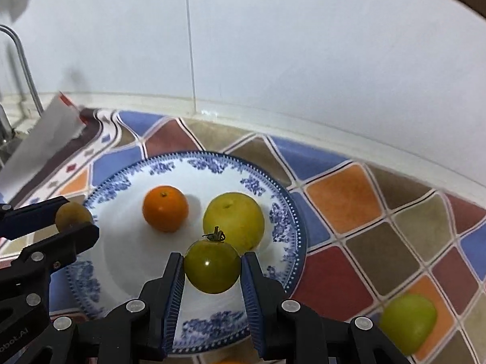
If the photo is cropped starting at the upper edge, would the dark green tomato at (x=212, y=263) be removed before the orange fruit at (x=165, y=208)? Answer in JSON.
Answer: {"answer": "no"}
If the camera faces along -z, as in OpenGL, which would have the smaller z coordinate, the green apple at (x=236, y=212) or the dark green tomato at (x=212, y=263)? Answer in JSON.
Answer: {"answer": "the green apple"}
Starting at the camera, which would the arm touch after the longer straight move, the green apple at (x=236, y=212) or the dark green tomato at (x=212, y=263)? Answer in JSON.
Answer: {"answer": "the green apple"}
